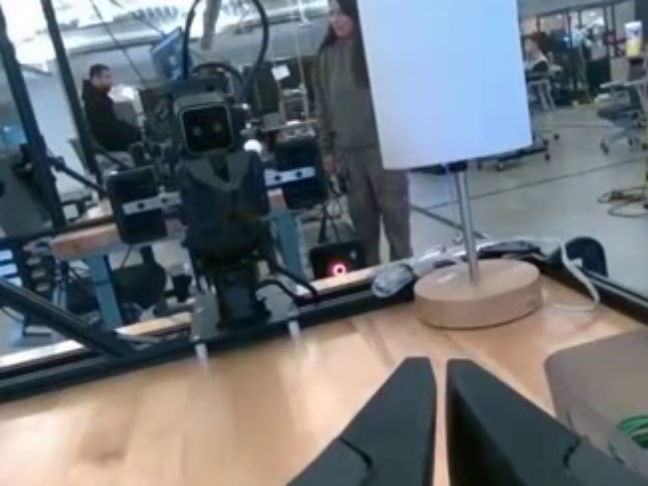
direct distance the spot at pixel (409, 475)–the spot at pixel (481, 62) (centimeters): 60
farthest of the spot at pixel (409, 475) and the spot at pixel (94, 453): spot at pixel (94, 453)
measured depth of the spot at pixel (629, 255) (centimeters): 339
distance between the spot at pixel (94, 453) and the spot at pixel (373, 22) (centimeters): 48
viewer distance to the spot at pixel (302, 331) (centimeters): 76
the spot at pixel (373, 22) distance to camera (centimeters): 65
